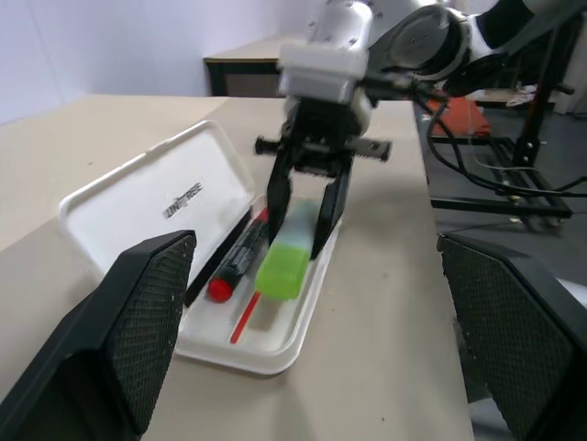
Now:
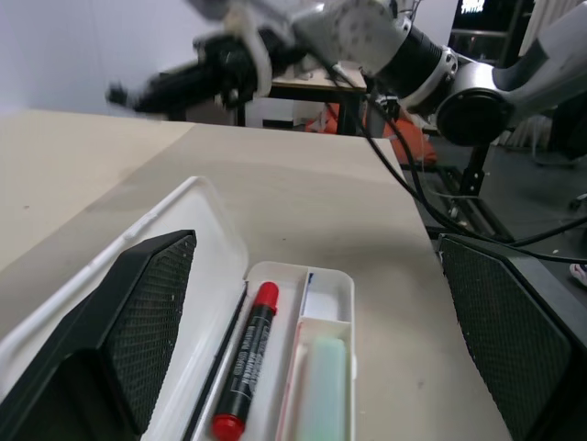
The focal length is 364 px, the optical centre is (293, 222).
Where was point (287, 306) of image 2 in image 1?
hidden
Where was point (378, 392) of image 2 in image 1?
[347, 279]
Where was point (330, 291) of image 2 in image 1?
hidden
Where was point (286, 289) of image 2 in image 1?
hidden
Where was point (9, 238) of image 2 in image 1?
[71, 183]
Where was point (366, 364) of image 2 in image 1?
[342, 261]
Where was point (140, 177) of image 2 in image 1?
hidden
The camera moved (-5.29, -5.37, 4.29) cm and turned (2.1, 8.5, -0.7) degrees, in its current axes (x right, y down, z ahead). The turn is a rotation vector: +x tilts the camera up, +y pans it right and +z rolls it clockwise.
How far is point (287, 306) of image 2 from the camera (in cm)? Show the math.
In image 1: hidden, so can't triangulate
Depth by eye: about 28.6 cm
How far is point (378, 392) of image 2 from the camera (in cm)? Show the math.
In image 1: (347, 279)
Lens distortion: small
With the camera's turn undone = (347, 279) rotated by (-2.1, -8.5, 0.7) degrees = (292, 292)
Shift in y = 292 - 392 = -100 px
Pixels from centre = 292 - 222 = 70 px
Depth = (focal length * move down - pixels from centre * move ahead) / shift = (364 * (-5.37) - 70 * 4.29) / (-100) = (-1954.68 - 300.3) / (-100) = -2254.98 / (-100) = 22.5 cm
